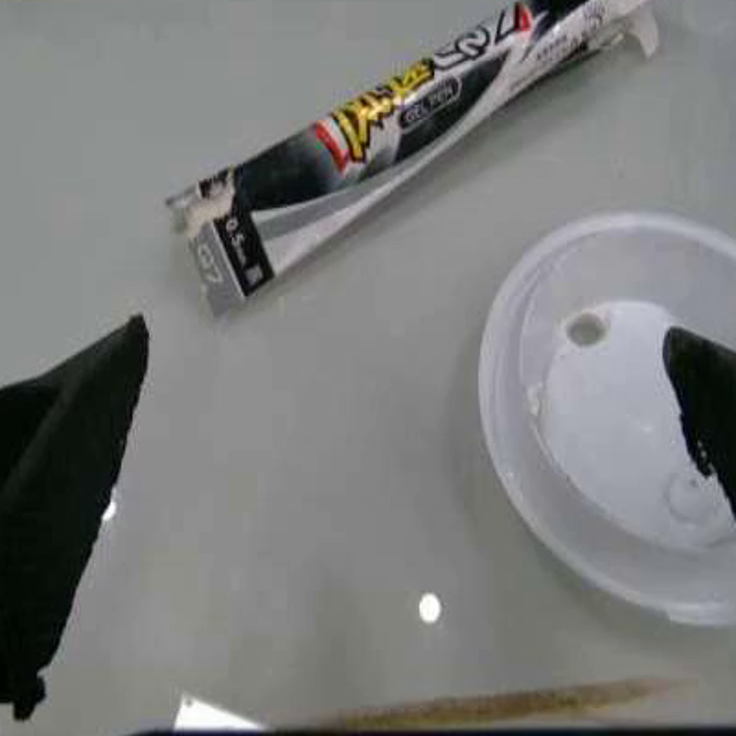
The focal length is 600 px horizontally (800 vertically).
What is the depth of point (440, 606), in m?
0.158
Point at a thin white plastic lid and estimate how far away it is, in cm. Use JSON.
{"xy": [580, 418], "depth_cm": 17.6}
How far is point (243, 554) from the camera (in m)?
0.173
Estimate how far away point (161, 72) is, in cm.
29.7
